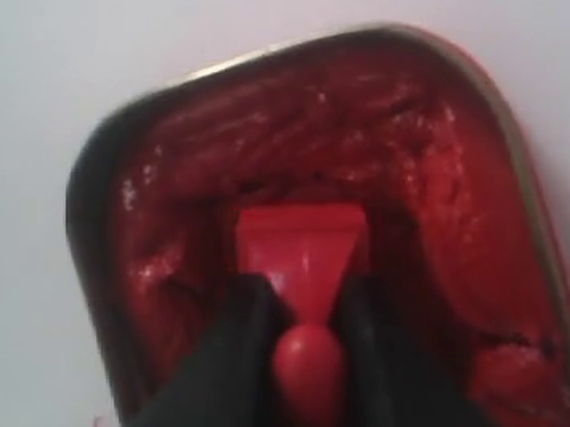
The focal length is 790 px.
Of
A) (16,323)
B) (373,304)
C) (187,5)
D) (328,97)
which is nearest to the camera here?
(373,304)

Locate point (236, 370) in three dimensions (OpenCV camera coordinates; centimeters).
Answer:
(-0.6, 1.8, 9.4)

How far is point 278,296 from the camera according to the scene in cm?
11.6

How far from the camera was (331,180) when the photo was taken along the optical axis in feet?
0.456

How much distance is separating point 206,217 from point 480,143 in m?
0.050

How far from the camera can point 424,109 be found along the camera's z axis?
131mm

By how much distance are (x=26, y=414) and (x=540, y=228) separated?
12.3 cm

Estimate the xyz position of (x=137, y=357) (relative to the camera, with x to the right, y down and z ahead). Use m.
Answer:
(-0.027, 0.026, 0.147)

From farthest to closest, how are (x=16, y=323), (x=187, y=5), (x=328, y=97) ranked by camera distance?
1. (x=16, y=323)
2. (x=187, y=5)
3. (x=328, y=97)

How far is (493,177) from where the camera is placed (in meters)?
0.127

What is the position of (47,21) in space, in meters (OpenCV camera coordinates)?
(-0.052, -0.042, 0.171)

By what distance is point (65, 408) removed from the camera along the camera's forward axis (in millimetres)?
181

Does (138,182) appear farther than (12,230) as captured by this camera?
No

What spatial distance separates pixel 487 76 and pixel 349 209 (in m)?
0.038

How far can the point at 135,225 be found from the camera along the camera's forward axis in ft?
0.472

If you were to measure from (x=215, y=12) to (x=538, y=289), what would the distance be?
8.2cm

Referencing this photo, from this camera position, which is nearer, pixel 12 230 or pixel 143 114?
pixel 143 114

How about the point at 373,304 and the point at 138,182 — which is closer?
the point at 373,304

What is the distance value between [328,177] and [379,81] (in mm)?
19

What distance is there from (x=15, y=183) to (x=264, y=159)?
68mm

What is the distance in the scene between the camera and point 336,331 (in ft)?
0.367

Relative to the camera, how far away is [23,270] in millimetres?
180

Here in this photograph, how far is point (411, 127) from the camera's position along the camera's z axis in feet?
0.435
